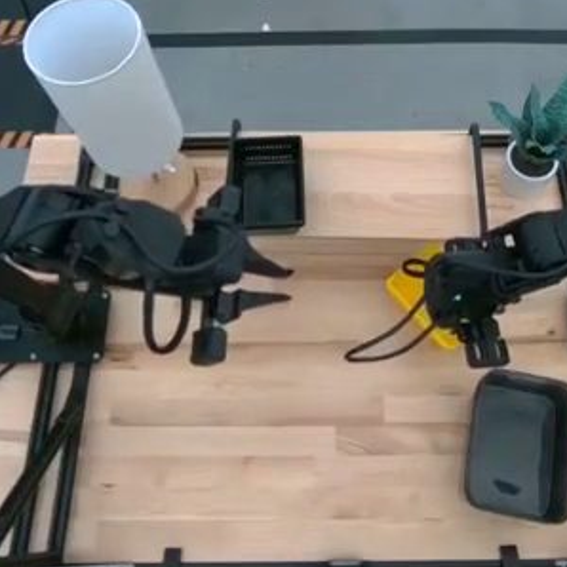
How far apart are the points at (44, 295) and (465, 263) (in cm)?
60.4
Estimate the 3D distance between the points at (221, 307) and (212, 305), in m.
0.020
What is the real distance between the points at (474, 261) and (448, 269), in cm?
3.3
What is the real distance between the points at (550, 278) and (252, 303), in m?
0.323
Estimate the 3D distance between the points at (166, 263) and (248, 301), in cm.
9.1
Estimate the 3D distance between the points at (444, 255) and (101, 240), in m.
0.379
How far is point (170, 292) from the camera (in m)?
0.589
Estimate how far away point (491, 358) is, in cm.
77.8
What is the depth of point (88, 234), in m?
0.513
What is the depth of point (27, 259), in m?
0.526
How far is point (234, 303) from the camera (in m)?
0.602
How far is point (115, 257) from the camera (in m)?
0.490
